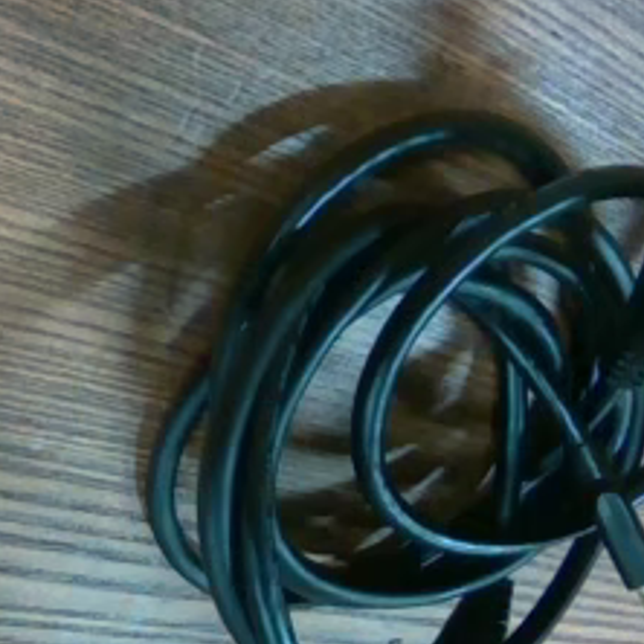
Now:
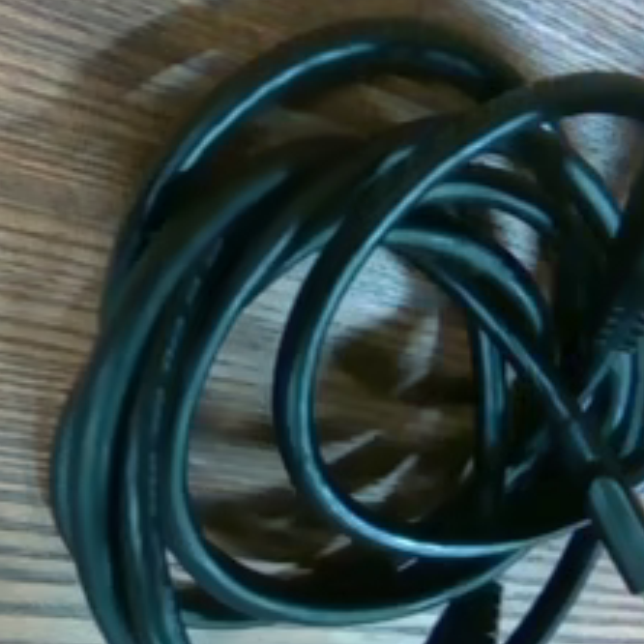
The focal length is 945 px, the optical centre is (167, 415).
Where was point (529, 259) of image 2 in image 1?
[553, 307]
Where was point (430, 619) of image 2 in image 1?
[445, 611]
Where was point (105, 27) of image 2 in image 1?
[240, 105]
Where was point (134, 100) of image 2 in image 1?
[255, 163]
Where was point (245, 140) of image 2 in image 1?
[345, 203]
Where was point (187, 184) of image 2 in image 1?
[300, 236]
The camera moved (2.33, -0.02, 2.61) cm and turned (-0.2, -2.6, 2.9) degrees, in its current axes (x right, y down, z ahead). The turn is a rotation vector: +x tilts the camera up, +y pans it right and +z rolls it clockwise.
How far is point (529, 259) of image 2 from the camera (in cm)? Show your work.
Same point in image 1: (553, 307)
Lens distortion: small
Without the rotation = (553, 307) rotated by (0.2, 2.6, -2.9) degrees = (598, 281)
Shift in x = 598 - 529 = 69 px
Pixels from centre = 598 - 167 = 431 px
Depth = (focal length * move right - pixels from centre * move ahead) / shift = (945 * 2.33 - 431 * 2.61) / 69 = (2201.85 - 1124.91) / 69 = 1076.94 / 69 = 15.6 cm
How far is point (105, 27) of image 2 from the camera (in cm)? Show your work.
Same point in image 1: (240, 105)
Lens distortion: small
Without the rotation = (240, 105) rotated by (0.2, 2.6, -2.9) degrees = (267, 96)
Shift in x = 267 - 105 = 162 px
Pixels from centre = 267 - 167 = 100 px
Depth = (focal length * move right - pixels from centre * move ahead) / shift = (945 * 2.33 - 100 * 2.61) / 162 = (2201.85 - 261) / 162 = 1940.85 / 162 = 12.0 cm
